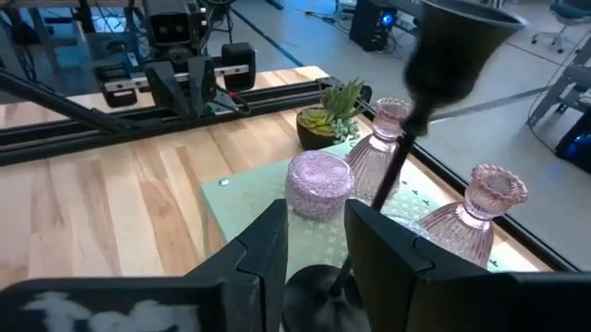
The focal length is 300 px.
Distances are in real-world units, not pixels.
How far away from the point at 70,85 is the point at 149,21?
89.01 inches

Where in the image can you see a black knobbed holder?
[398, 151]

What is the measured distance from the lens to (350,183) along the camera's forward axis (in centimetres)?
27.2

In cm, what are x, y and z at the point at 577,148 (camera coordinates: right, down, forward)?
(212.2, -12.1, 222.6)

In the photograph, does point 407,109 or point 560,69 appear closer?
point 407,109

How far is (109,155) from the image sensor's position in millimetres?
500

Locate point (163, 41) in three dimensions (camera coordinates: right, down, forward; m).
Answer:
(-0.154, -0.147, 0.353)

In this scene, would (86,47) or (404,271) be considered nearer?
(404,271)

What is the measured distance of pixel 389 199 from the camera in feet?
1.036

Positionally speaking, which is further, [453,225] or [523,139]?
[523,139]

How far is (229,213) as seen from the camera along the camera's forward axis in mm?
274

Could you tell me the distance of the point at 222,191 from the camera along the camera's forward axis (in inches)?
11.58

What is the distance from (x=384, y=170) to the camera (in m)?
0.301

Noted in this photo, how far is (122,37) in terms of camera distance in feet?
7.599

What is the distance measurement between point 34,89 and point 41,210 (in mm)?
169

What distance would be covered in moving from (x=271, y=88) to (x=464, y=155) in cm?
196.7

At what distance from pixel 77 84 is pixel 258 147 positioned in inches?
85.44

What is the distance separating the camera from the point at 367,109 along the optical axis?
69.8 centimetres
